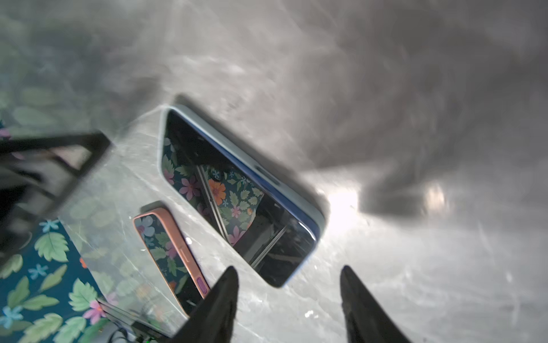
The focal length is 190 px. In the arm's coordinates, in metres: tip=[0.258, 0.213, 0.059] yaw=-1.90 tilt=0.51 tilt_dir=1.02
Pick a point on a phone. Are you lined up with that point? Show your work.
Phone: at (271, 224)
Spot straight below the gripper: (308, 234)
Gap right in the picture: about -0.028 m
Gap up in the picture: about -0.002 m
Picture right, in the arm's axes = (cos(yaw), sin(yaw)) = (cos(-1.90), sin(-1.90)) = (-0.323, -0.946)
Picture up, in the arm's axes = (-sin(yaw), cos(yaw)) = (0.946, -0.323)
Move = gap right * picture right + gap up * picture up = -0.028 * (-0.323, -0.946) + (-0.002) * (0.946, -0.323) = (0.007, 0.027) m
Goal = tip + move = (0.258, 0.213) + (0.007, 0.027) = (0.265, 0.240) m
Distance to move = sqrt(0.007^2 + 0.027^2) = 0.028 m
Lined up (within 0.02 m)? 0.028 >= 0.02, so no
